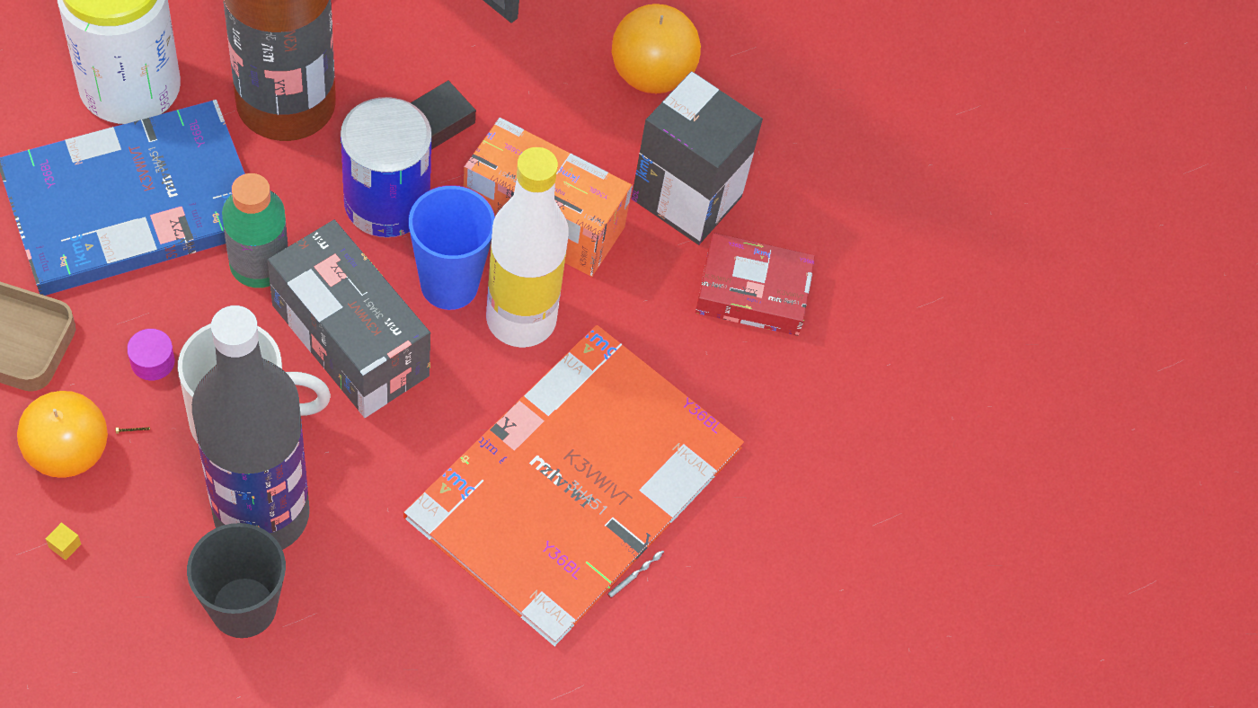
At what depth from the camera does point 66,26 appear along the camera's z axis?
1.669 m

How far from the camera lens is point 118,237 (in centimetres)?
169.0

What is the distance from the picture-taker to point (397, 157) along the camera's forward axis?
1.648m

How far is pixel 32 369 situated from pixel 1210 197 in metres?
1.049

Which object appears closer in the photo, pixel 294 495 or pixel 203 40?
pixel 294 495

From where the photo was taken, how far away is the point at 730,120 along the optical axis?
5.521 ft

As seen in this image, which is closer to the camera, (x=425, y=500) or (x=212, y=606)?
(x=212, y=606)

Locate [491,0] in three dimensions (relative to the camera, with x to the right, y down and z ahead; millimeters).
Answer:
(-116, -300, 1713)

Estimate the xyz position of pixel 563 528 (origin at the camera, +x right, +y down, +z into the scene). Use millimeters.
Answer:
(-52, 139, 1611)

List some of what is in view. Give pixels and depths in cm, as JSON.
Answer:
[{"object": "book", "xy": [122, 196], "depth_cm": 170.9}]

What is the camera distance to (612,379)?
1680 millimetres

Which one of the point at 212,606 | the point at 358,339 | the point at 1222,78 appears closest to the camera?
the point at 212,606

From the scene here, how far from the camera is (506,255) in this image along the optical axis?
1583 millimetres

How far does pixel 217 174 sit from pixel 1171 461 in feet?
2.782

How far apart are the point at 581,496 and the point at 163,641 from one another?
1.132ft

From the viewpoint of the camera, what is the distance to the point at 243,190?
161.4 cm

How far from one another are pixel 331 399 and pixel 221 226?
0.594ft

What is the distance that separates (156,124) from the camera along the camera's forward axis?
174.7 cm
